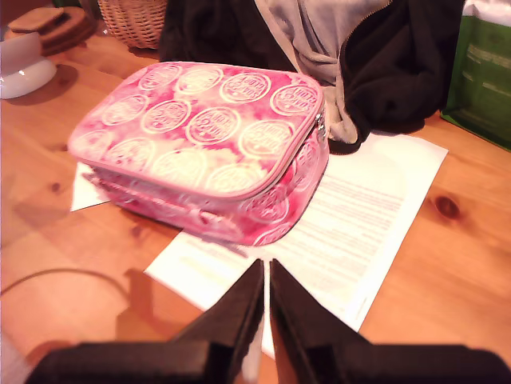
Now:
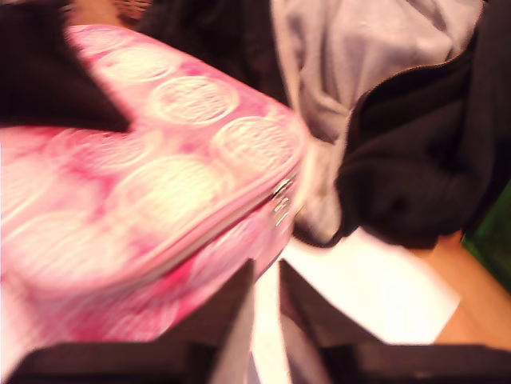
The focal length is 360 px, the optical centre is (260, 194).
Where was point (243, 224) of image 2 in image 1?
[305, 146]
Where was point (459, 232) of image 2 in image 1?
[438, 111]
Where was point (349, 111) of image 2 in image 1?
[337, 59]
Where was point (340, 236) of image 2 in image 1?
[360, 141]
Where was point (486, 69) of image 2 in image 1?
out of view
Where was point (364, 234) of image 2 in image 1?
[375, 135]
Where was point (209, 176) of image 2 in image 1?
[279, 126]
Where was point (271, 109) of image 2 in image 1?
[291, 78]
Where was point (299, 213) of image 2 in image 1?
[329, 136]
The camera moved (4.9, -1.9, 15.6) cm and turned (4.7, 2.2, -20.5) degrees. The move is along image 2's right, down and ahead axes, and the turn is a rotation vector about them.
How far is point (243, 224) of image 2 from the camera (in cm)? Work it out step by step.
Same point in image 1: (305, 146)
Lens distortion: small
Corrected for the turn = (305, 146) rotated by (-4.7, -2.2, 20.5) degrees = (300, 191)
Shift in x = 300 - 243 = 57 px
Pixels from centre = 300 - 260 = 40 px
Depth = (focal length × move right - pixels from centre × move ahead) / shift = (360 × 4.9 - 40 × 15.6) / 57 = (1764 - 624) / 57 = 1140 / 57 = 20.0 cm
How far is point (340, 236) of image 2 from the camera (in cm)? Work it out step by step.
Same point in image 1: (360, 141)
Lens distortion: small
Corrected for the turn = (360, 141) rotated by (-4.7, -2.2, 20.5) degrees = (352, 206)
Shift in y = 206 - 236 = -30 px
Pixels from centre = 206 - 194 = 12 px
Depth = (focal length × move down - pixels from centre × move ahead) / shift = (360 × (-1.9) - 12 × 15.6) / (-30) = (-684 - 187.2) / (-30) = -871.2 / (-30) = 29.0 cm
